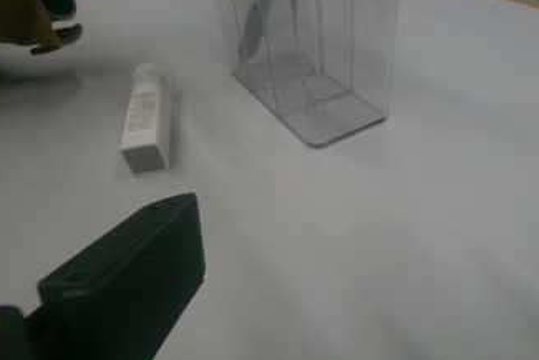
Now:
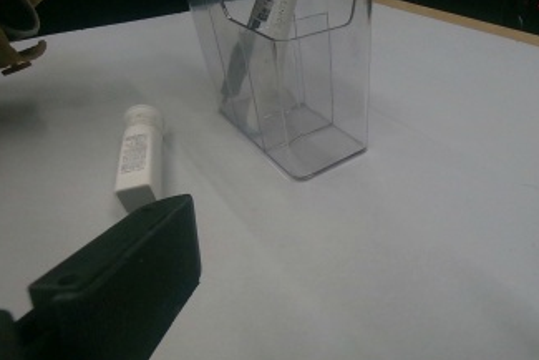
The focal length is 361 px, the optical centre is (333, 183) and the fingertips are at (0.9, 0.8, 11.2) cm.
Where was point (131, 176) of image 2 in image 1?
[138, 135]
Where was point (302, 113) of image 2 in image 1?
[320, 79]
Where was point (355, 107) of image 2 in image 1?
[377, 73]
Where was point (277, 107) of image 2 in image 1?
[294, 71]
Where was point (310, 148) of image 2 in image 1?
[327, 115]
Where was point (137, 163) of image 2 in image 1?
[144, 122]
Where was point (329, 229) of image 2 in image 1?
[343, 200]
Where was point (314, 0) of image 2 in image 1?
out of view
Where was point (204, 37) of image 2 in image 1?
out of view
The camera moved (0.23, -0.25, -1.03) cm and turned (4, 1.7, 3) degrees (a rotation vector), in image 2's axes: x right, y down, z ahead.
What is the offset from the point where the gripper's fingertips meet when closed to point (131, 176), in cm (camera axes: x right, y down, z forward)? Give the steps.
Match in image 1: (138, 135)
Lens distortion: small
With the camera's turn undone = (138, 135) rotated by (-4, -1.7, -3) degrees = (124, 170)
Parallax in x = 124 − 131 = -7 px, too small to triangulate
Depth ≈ 19.8 cm
Right of the camera = (x − centre x) × depth / focal length = (131 − 333) × 19.8 / 361 = -11.1 cm
Down from the camera = (y − centre y) × depth / focal length = (176 − 183) × 19.8 / 361 = -0.4 cm
From the fingertips = (right, down, depth) − fingertips = (-11.1, -0.4, 19.8) − (0.9, 0.8, 11.2) = (-12.0, -1.2, 8.6) cm
Would the fingertips close on that exact spot? no
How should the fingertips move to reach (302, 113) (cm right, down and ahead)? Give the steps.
Match in image 1: (320, 79)
Lens distortion: small
With the camera's turn undone = (320, 79) rotated by (-4, -1.7, -3) degrees = (305, 107)
Parallax in y = 107 − 113 = -6 px, too small to triangulate
Depth ≈ 19.8 cm
Right of the camera = (x − centre x) × depth / focal length = (302 − 333) × 19.8 / 361 = -1.7 cm
Down from the camera = (y − centre y) × depth / focal length = (113 − 183) × 19.8 / 361 = -3.8 cm
From the fingertips = (right, down, depth) − fingertips = (-1.7, -3.8, 19.8) − (0.9, 0.8, 11.2) = (-2.6, -4.6, 8.6) cm
Would the fingertips close on that exact spot? no
